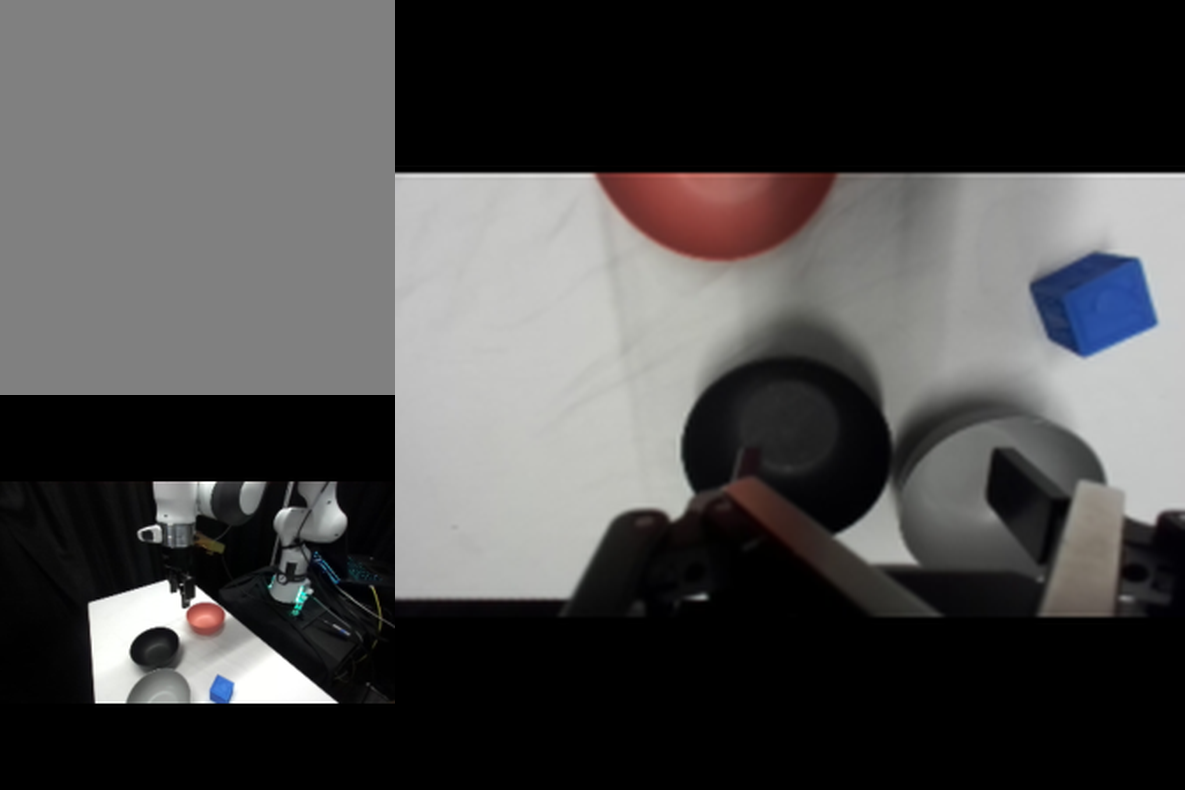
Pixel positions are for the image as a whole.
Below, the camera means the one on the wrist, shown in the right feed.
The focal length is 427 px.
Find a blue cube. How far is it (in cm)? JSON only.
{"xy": [1094, 301], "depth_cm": 30.7}
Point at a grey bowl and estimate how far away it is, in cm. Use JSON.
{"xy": [967, 474], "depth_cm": 41.4}
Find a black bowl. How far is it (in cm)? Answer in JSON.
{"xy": [784, 442], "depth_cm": 41.0}
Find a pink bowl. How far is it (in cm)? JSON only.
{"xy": [713, 210], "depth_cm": 33.4}
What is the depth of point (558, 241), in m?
0.355
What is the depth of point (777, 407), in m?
0.397
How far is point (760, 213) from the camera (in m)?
0.328
